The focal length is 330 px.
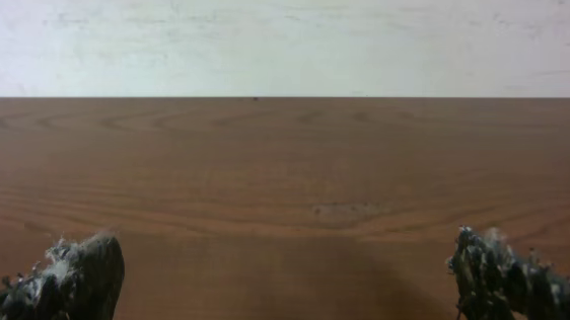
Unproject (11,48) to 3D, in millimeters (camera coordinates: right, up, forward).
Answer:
(-511, 209, 598)

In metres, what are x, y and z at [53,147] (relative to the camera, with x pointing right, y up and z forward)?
(-0.348, 0.019, 0.485)

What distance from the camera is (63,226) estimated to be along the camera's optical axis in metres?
0.347

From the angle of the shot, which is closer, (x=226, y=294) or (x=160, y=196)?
(x=226, y=294)

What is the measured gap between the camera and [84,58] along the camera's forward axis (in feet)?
1.975

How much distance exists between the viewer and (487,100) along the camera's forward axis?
59.6 cm

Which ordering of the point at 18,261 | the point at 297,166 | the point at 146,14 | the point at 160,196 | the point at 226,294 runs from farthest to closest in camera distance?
the point at 146,14
the point at 297,166
the point at 160,196
the point at 18,261
the point at 226,294

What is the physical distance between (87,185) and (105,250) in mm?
376

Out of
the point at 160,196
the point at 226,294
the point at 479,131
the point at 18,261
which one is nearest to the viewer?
the point at 226,294

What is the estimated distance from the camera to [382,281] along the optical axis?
0.946ft

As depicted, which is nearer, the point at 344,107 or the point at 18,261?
the point at 18,261

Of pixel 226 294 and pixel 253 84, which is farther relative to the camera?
pixel 253 84

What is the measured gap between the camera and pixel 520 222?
34.3cm

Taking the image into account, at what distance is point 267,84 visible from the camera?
0.612 m

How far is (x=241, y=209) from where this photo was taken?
366 mm

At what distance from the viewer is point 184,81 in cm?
61.7

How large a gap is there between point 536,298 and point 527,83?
0.669 metres

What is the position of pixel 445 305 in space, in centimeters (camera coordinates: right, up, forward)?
(13.0, -11.7, 26.8)

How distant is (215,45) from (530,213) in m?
0.518

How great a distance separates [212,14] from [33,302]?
0.565 meters

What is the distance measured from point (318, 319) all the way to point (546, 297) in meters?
0.220

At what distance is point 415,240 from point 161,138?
379mm

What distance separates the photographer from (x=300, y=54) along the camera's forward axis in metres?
0.579
